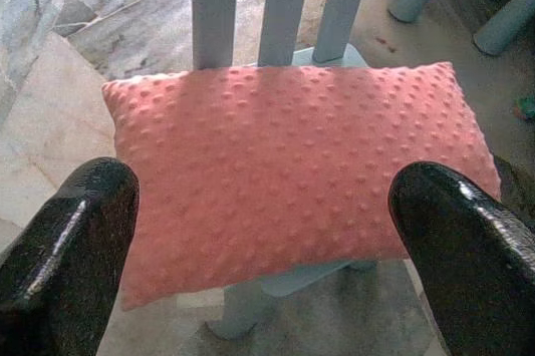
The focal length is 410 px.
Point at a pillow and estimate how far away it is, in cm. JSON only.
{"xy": [297, 166], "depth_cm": 38.4}
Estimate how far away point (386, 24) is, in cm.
105.2
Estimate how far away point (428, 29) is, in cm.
107.2
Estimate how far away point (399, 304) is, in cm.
74.5
